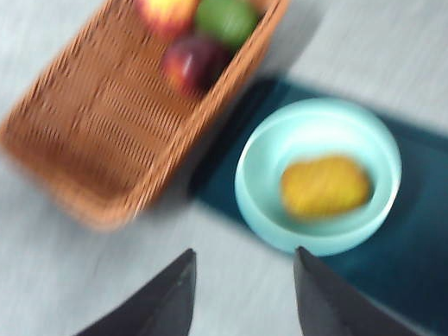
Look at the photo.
Where's the fruit at pixel x=225, y=16 relative to you, gripper frame, all three ways in inches? Reply in plain English.
Answer: Estimate: 0.7 inches left, 2.8 inches up and 11.9 inches forward.
Is the basket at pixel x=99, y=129 less than 9 inches away from the gripper tips or not?
Answer: No
how far r the fingers from the black tray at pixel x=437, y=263
Use inches. Reply in plain English.
Answer: My estimate: 9.3 inches.
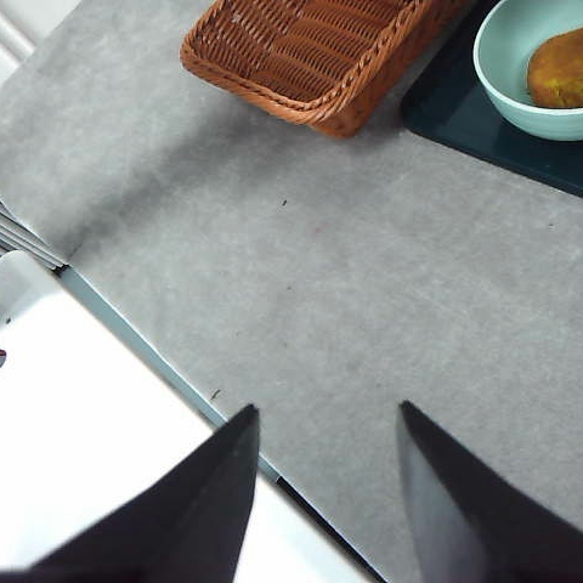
Where's the basket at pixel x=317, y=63 relative to you, gripper frame, all three ways in inches? Reply in plain English.
Answer: Estimate: 0.3 inches left, 3.3 inches up and 16.0 inches forward.
Is the bowl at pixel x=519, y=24 less than 6 inches away from the gripper tips or not?
Answer: No
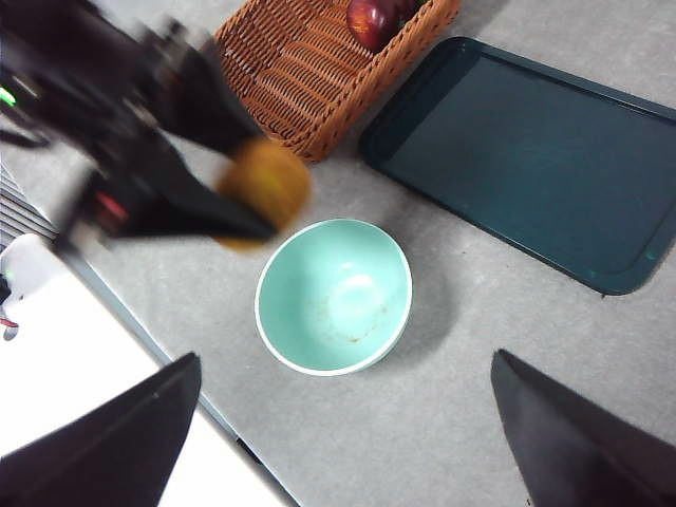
Where's the black tray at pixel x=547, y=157 relative to you, gripper frame, all three ways in inches? Reply in plain English.
Answer: Estimate: 6.6 inches right, 0.1 inches up and 11.6 inches forward.
Is the bowl at pixel x=334, y=293 less than 5.7 inches away from the gripper tips or not?
Answer: No
